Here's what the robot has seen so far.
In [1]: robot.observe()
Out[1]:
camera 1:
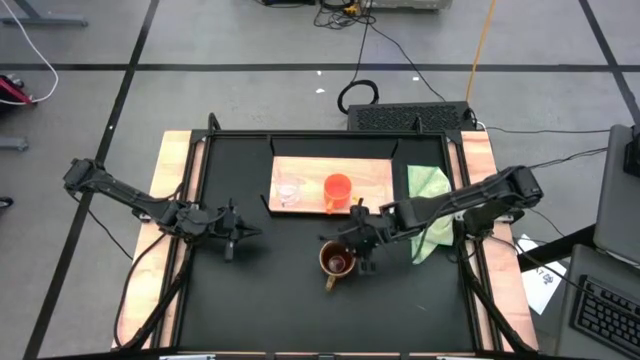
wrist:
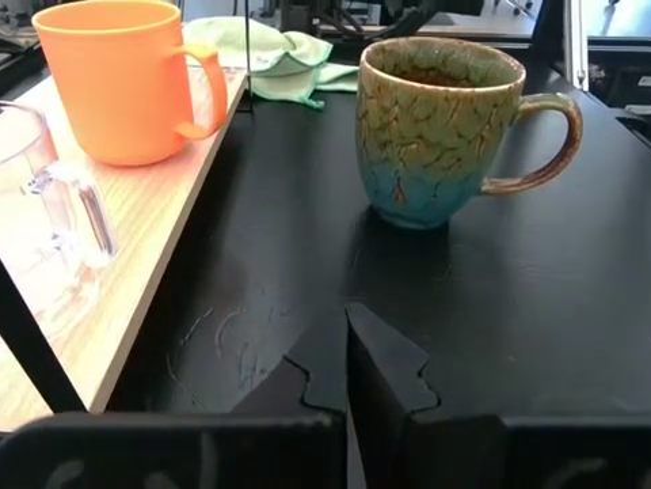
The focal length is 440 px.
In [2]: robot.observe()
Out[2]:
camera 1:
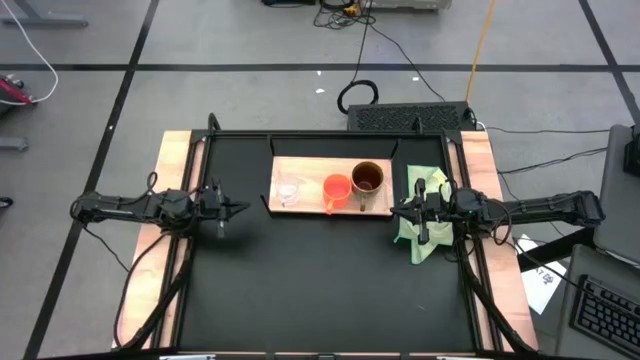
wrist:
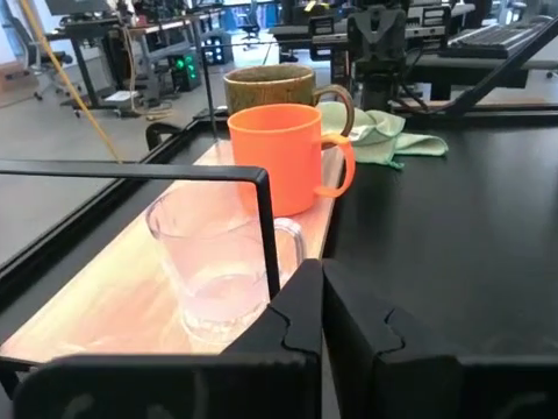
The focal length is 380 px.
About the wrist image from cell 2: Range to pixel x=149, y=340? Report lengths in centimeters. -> Measured from the camera, pixel x=149, y=340 is 24.7 centimeters away.
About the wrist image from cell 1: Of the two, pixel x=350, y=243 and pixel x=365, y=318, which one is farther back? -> Measured from the camera, the farther of pixel x=350, y=243 and pixel x=365, y=318 is pixel x=350, y=243.
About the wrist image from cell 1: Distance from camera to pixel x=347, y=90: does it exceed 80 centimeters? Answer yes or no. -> no
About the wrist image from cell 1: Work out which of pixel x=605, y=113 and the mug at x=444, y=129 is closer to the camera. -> Comparing pixel x=605, y=113 and the mug at x=444, y=129, the smaller distance from the camera belongs to the mug at x=444, y=129.
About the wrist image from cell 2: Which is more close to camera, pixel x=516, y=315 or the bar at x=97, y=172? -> Checking pixel x=516, y=315 against the bar at x=97, y=172, the one with less depth is the bar at x=97, y=172.
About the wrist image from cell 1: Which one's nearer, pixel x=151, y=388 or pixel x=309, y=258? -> For pixel x=151, y=388 versus pixel x=309, y=258, closer to the camera is pixel x=151, y=388.
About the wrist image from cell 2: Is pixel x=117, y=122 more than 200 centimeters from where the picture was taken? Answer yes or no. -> yes
